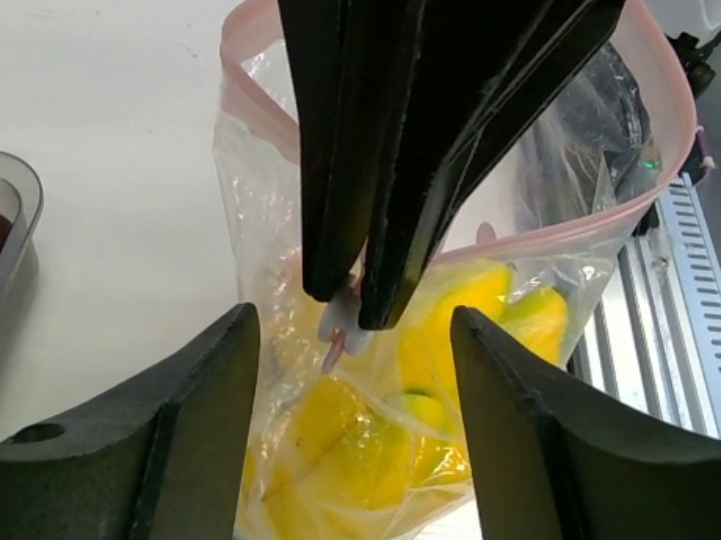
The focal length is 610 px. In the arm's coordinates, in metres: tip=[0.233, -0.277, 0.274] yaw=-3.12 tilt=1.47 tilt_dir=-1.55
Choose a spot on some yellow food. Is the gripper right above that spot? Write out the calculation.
Yellow food: pixel (334, 443)
Going straight down, the gripper lands at: (359, 324)
Error right in the image ~ -0.002 m
Error up in the image ~ -0.010 m
Image right, in the arm's axes = (cos(yaw), sin(yaw)) = (cos(-3.12), sin(-3.12)) = (-1.000, -0.022)
Image up, in the arm's axes = (-sin(yaw), cos(yaw)) = (0.022, -1.000)
Move = error right * image right + error up * image up = -0.002 * (-1.000, -0.022) + (-0.010) * (0.022, -1.000) = (0.002, 0.010) m
Target = tip + move = (0.233, -0.277) + (0.002, 0.010) = (0.235, -0.267) m
Length of the move = sqrt(0.002**2 + 0.010**2) = 0.010 m
Lined up (within 0.02 m)? 0.010 < 0.02, so yes
